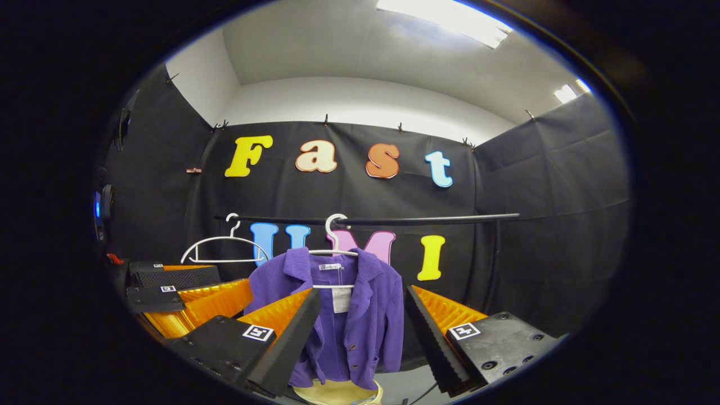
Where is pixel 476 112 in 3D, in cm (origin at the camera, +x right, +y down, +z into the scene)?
(196.8, -180.3, 217.7)

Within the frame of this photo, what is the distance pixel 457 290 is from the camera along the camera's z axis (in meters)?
0.88

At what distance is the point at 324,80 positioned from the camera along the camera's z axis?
1742 mm

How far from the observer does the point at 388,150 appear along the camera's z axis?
1051 millimetres

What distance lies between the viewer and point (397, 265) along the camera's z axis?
0.86 metres

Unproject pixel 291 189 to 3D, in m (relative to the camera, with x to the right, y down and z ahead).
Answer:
(-0.354, -0.098, 0.872)

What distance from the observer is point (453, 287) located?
0.88 m

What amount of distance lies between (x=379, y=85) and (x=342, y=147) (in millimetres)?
1721

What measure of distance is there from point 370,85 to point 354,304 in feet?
8.32

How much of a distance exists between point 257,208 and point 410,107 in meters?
2.05

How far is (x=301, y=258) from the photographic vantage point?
325 mm

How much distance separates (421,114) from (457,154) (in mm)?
988

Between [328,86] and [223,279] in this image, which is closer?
[223,279]

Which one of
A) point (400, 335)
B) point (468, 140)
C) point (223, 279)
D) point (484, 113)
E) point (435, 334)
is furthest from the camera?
point (484, 113)

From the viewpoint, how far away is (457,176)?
1128 mm

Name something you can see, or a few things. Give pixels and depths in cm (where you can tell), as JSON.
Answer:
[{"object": "black rail", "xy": [393, 220], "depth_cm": 35.3}, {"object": "empty white hanger", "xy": [222, 247]}, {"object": "white ceiling", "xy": [360, 61]}]

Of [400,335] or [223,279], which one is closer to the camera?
[400,335]

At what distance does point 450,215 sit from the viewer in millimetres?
1017
